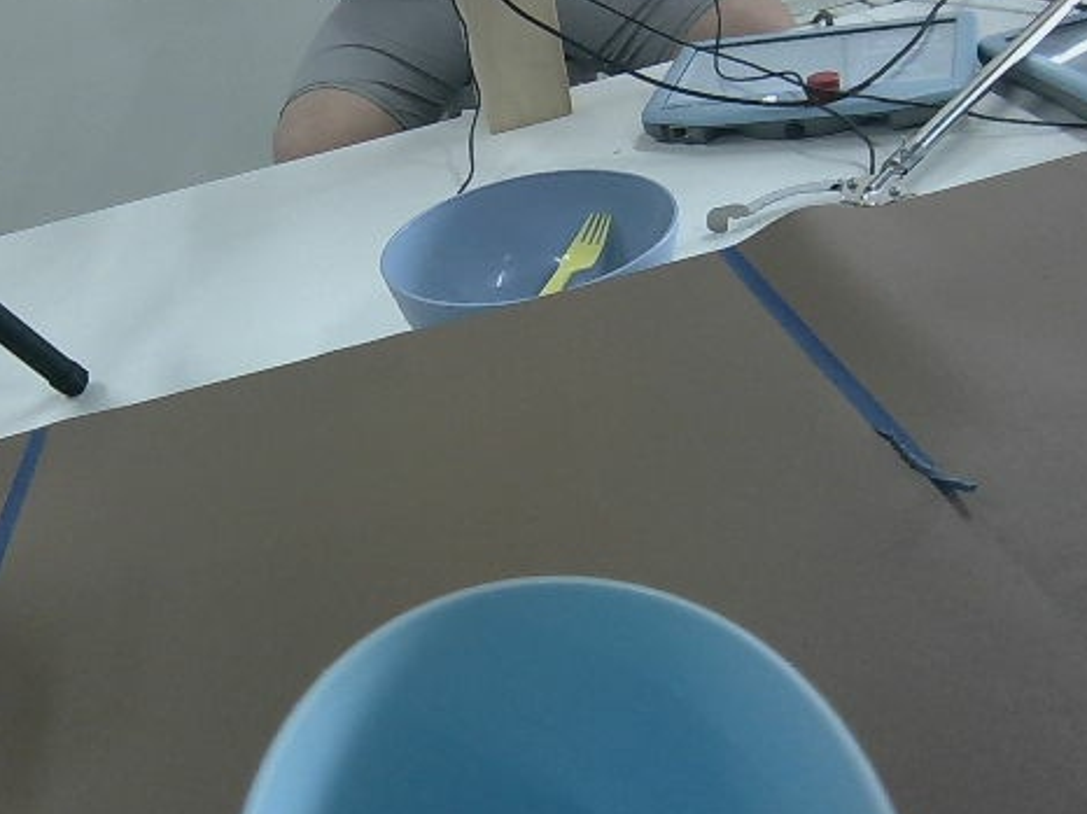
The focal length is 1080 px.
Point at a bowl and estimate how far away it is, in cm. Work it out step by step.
Location: (486, 248)
Edge pixels: (382, 276), (673, 198)
Apparent size = √((673 − 382)² + (276 − 198)²) = 301 px
Physical size ≈ 19.5 cm
Depth = focal length × physical size ÷ apparent size = 1080 × 19.5 ÷ 301 = 70.0 cm
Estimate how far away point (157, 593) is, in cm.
46.2
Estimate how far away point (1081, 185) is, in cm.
58.8
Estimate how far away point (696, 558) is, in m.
0.412
